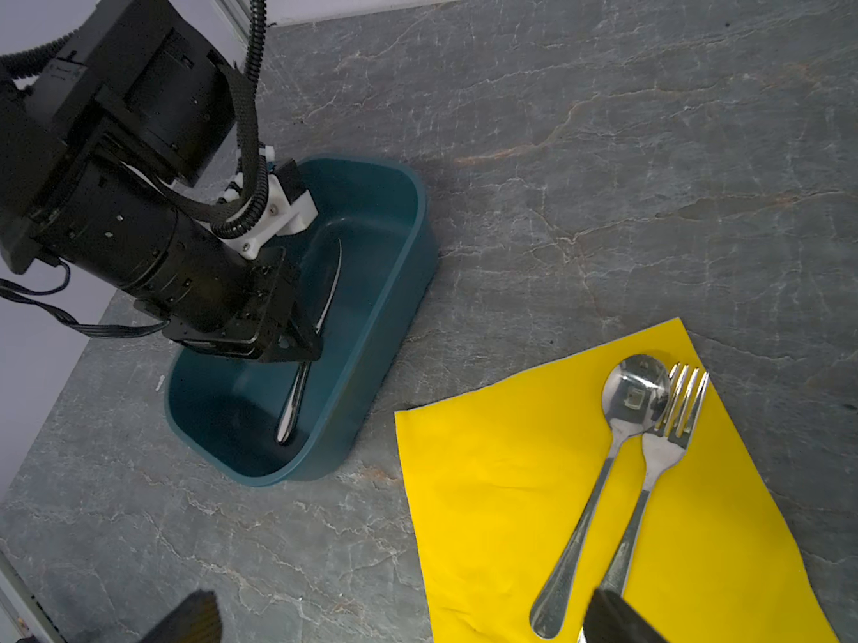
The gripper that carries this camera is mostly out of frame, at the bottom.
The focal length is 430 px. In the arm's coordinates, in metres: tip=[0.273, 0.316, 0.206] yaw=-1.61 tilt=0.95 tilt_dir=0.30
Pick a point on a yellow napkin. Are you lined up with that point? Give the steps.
Yellow napkin: at (503, 451)
Going straight down, the gripper lands at: (529, 583)
Error right in the image ≈ -0.009 m
Error up in the image ≈ 0.075 m
Image right, in the arm's axes = (cos(yaw), sin(yaw)) = (cos(-1.61), sin(-1.61)) = (-0.039, -0.999)
Image up, in the arm's axes = (-sin(yaw), cos(yaw)) = (0.999, -0.039)
Move = error right × image right + error up × image up = -0.009 × (-0.039, -0.999) + 0.075 × (0.999, -0.039) = (0.075, 0.006) m
New position = tip + move = (0.273, 0.316) + (0.075, 0.006) = (0.348, 0.322) m
Length of the move = √(0.075² + 0.006²) = 0.075 m
Lined up (within 0.02 m)? 0.075 ≥ 0.02, so no
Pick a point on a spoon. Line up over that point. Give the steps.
Spoon: at (634, 389)
Going straight down, the gripper lands at: (529, 583)
Error right in the image ≈ 0.073 m
Error up in the image ≈ 0.096 m
Image right, in the arm's axes = (cos(yaw), sin(yaw)) = (cos(-1.61), sin(-1.61)) = (-0.039, -0.999)
Image up, in the arm's axes = (-sin(yaw), cos(yaw)) = (0.999, -0.039)
Move = error right × image right + error up × image up = 0.073 × (-0.039, -0.999) + 0.096 × (0.999, -0.039) = (0.093, -0.077) m
New position = tip + move = (0.273, 0.316) + (0.093, -0.077) = (0.366, 0.239) m
Length of the move = √(0.093² + (-0.077)²) = 0.121 m
Already lined up (within 0.02 m)? 0.121 ≥ 0.02, so no
